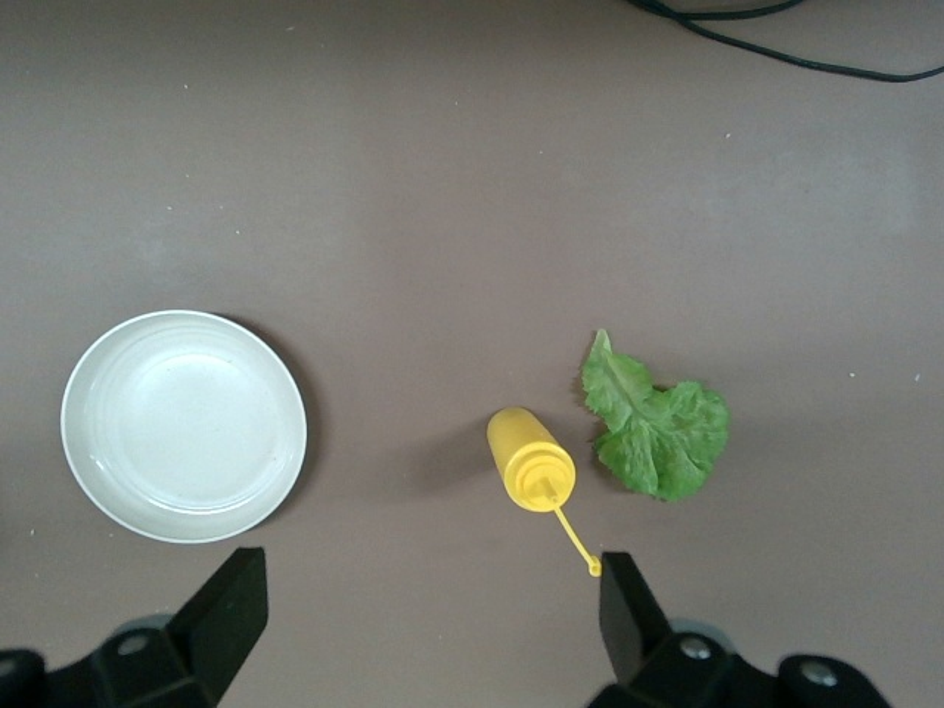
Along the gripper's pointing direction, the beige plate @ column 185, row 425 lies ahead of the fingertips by 33 cm.
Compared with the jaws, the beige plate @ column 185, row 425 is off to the left.
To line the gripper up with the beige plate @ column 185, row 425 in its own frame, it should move 24 cm to the left and 4 cm down.
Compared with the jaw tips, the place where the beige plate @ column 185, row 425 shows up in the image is higher.
